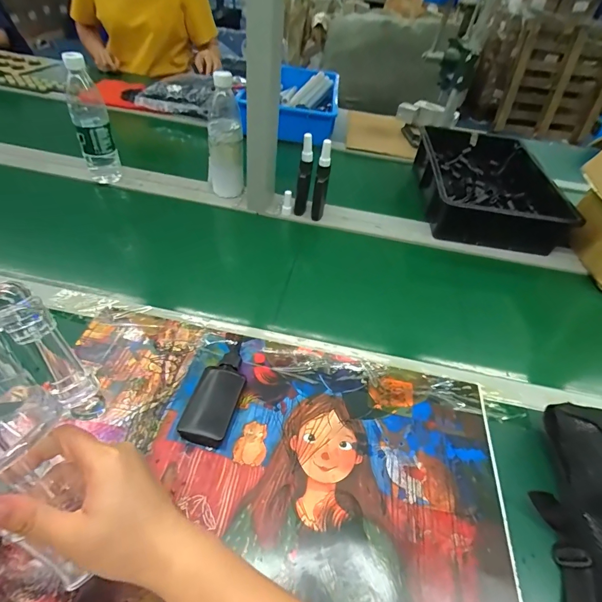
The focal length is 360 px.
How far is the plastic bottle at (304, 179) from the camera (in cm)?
71.0
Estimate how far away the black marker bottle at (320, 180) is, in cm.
70.4
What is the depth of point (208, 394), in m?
0.43
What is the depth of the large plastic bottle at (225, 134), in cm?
72.8
